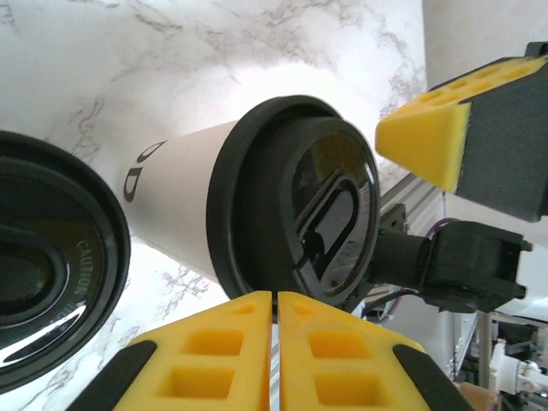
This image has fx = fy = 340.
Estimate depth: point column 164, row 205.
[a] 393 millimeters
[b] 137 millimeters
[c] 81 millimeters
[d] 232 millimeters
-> b
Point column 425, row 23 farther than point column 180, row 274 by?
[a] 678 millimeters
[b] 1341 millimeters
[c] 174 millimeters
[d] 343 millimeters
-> d
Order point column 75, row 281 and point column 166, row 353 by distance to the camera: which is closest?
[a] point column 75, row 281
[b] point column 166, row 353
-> b
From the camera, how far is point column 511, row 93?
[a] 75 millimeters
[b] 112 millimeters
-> b
